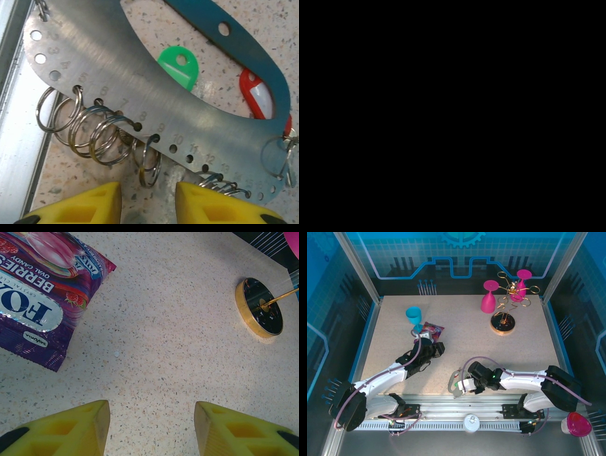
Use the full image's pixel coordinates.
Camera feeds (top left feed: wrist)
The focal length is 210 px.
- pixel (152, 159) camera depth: 10.5 cm
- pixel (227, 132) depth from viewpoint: 11.4 cm
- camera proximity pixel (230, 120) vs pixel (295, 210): Pixel (230, 120)
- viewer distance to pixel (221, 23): 11.7 cm
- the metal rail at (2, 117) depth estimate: 8.8 cm
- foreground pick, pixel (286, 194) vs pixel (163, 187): Pixel (163, 187)
